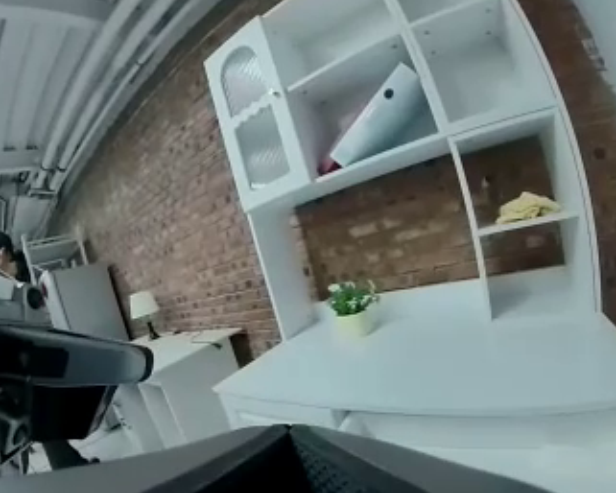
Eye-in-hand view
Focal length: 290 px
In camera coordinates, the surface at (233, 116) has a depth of 1024 millimetres.
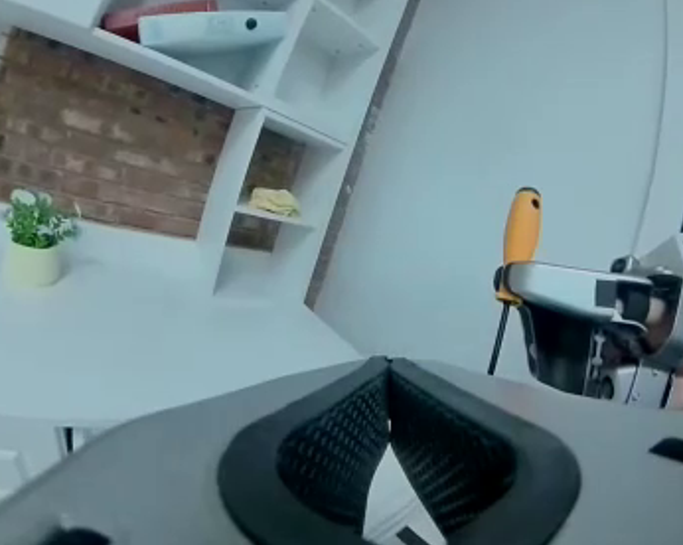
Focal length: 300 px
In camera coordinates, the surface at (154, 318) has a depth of 606 millimetres.
